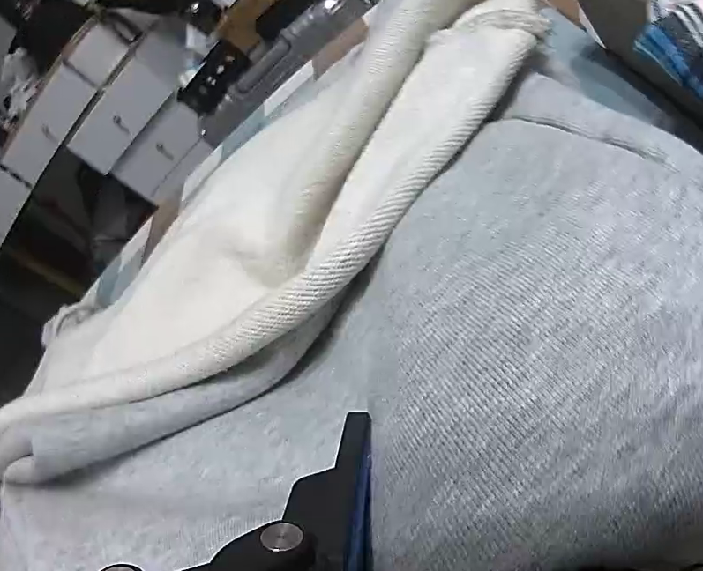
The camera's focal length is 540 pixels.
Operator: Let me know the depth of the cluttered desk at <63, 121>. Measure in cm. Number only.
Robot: 136
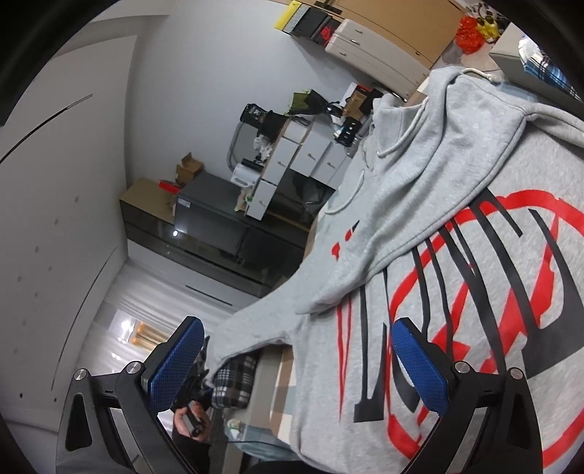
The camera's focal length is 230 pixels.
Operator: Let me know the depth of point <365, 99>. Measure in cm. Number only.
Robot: 100
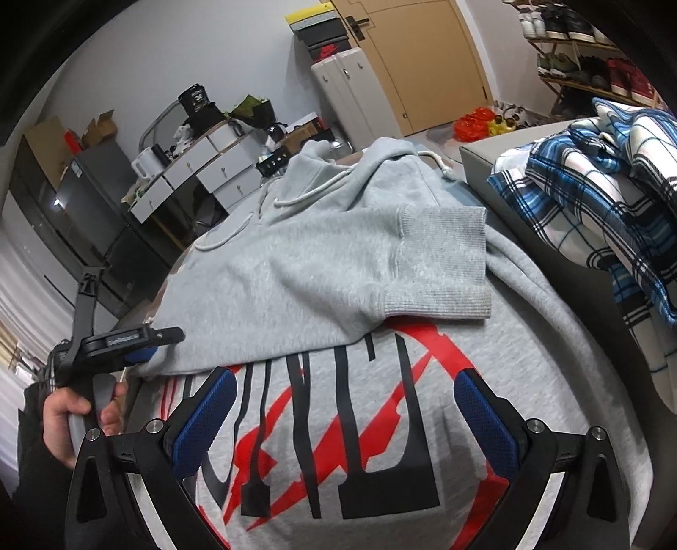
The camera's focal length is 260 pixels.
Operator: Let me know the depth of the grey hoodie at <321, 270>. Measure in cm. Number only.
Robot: 25
